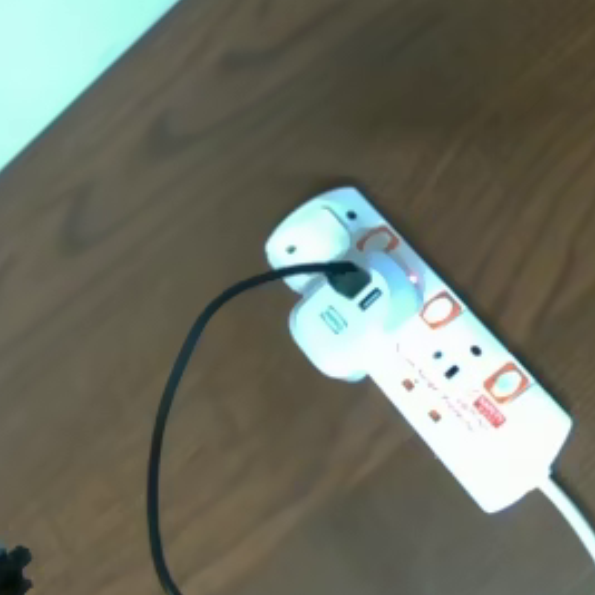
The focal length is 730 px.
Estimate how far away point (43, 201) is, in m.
0.53
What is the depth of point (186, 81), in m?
0.51
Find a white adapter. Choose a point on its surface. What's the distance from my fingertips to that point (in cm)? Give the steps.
Where the fingertips would meet: pixel (357, 587), depth ≈ 9.5 cm
White adapter: pixel (388, 326), depth ≈ 37.8 cm
Ahead = object depth − fingertip depth = 37.8 − 9.5 = 28.3 cm
Right of the fingertips ≈ 1.6 cm
Down from the fingertips ≈ -3.3 cm
Straight-line distance = √(ahead² + right² + down²) = √(28.3² + 1.6² + (-3.3)²) = 28.5 cm
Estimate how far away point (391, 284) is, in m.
0.38
